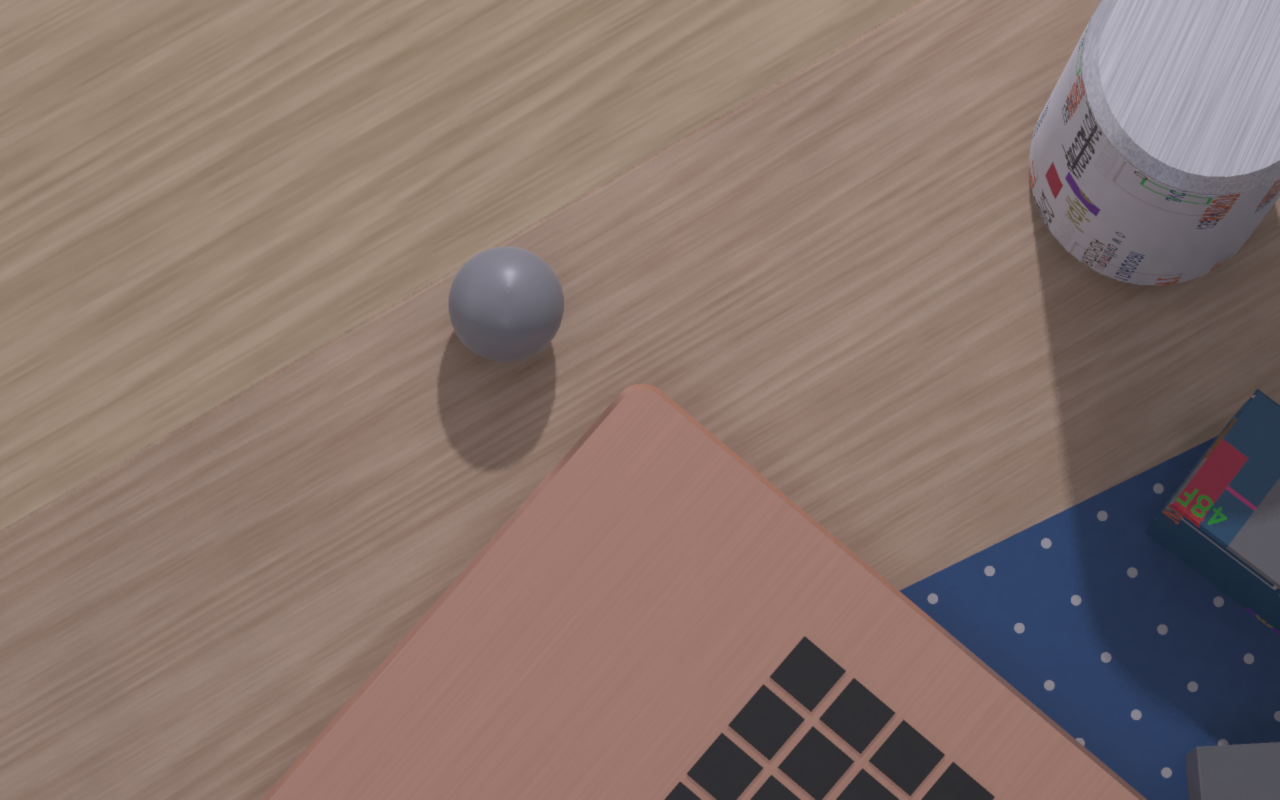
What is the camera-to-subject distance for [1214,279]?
134.8cm

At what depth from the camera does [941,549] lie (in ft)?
4.342

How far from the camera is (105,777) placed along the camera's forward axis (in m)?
1.292

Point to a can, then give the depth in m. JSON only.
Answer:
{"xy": [1162, 137], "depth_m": 1.242}

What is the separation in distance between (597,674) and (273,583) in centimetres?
10.1

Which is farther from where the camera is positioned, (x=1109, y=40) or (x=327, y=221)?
(x=327, y=221)

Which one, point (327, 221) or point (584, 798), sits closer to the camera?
point (584, 798)

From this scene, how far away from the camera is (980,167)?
135.1cm

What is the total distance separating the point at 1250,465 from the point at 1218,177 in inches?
3.82

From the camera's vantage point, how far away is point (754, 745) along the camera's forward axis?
50.84 inches

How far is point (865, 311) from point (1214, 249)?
0.108 m

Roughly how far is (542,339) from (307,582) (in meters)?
0.100

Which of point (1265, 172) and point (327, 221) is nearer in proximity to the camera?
point (1265, 172)

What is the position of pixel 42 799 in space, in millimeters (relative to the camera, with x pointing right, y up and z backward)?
(-175, -117, -1289)

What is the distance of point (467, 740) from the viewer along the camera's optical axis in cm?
128.7

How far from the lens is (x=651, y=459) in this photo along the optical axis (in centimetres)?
131.0

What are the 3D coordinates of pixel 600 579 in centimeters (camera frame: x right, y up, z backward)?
(-1.2, -5.3, -130.1)

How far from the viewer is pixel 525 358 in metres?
1.312
